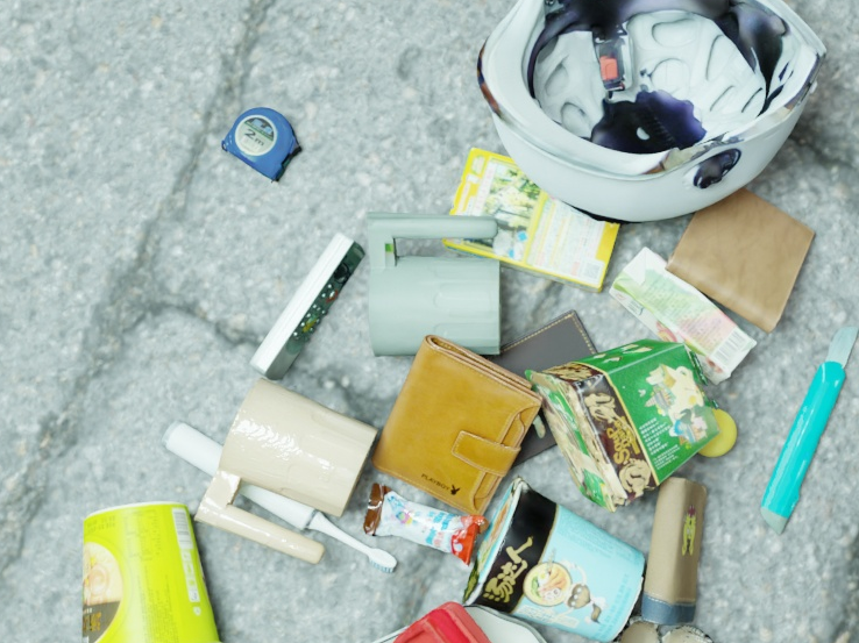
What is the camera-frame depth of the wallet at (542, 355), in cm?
89.5
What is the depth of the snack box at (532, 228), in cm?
89.9
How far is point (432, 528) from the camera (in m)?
0.870
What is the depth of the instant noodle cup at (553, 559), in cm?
84.6
